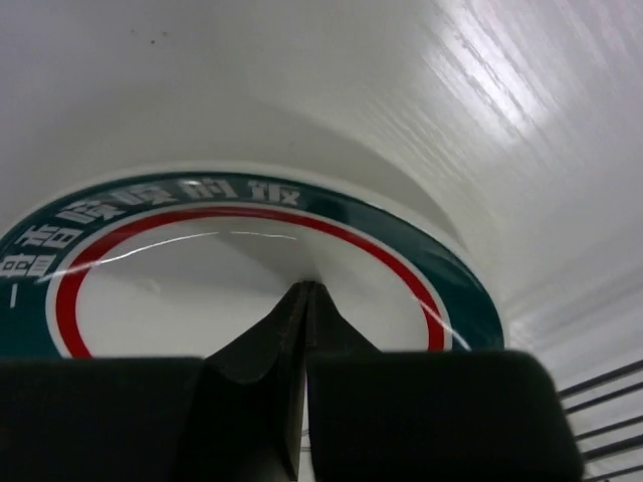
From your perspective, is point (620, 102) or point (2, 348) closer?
point (620, 102)

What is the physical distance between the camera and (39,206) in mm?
120

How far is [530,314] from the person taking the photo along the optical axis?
163 millimetres

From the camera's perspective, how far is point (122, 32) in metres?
0.095

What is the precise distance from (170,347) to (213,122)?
10.2 cm

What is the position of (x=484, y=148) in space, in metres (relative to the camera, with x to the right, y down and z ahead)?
(0.047, -0.027, 0.115)

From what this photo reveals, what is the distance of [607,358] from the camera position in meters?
0.184

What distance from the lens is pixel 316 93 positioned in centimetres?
10.5

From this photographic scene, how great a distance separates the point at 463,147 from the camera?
115mm

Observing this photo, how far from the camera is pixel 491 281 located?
0.150 meters

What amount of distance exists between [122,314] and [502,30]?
156 millimetres

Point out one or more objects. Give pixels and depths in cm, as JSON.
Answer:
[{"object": "green-rimmed plate", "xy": [252, 196], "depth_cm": 11.8}]

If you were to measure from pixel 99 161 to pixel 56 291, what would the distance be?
2.29 inches

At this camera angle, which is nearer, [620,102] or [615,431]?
[620,102]

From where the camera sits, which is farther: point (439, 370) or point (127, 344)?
point (127, 344)

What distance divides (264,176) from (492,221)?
0.077m

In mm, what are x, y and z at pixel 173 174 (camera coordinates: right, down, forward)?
(-44, -19, 113)

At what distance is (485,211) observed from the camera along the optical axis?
0.130 meters
